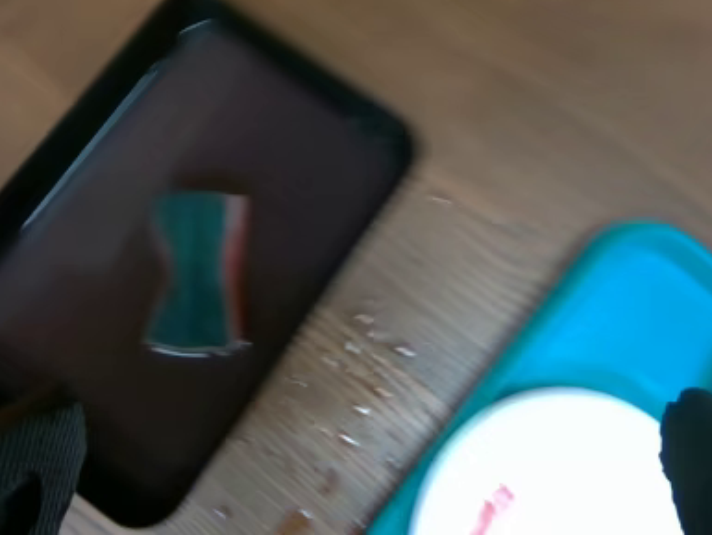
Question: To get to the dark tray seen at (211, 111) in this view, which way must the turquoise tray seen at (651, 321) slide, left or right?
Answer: left

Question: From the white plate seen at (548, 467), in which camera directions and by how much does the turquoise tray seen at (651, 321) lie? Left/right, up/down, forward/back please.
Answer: right 75 millimetres, up 84 millimetres, forward 26 millimetres

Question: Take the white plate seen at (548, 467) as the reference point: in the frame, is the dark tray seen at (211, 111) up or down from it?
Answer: up

